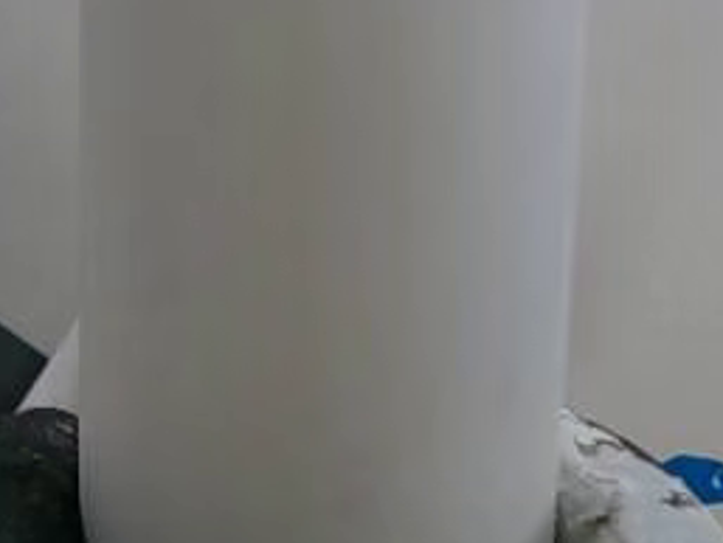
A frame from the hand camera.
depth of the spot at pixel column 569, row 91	6.9 centimetres
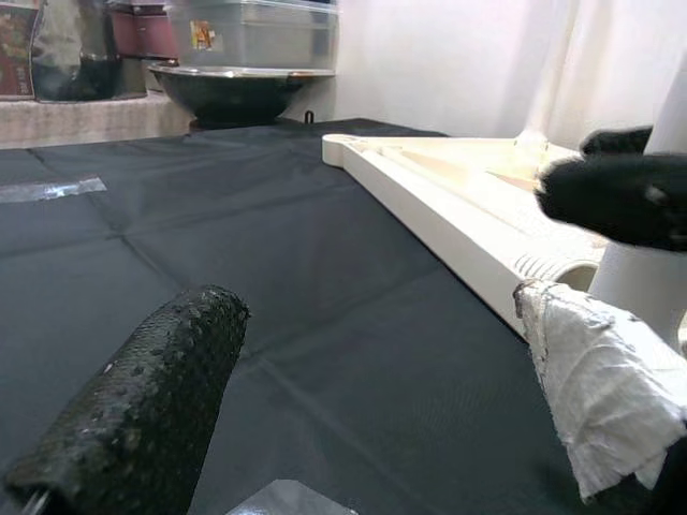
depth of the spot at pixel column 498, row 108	77.4 centimetres
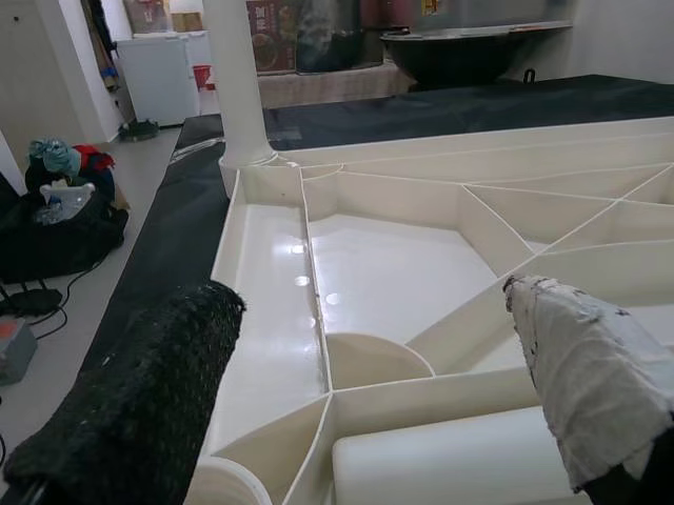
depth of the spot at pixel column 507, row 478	12.4 centimetres
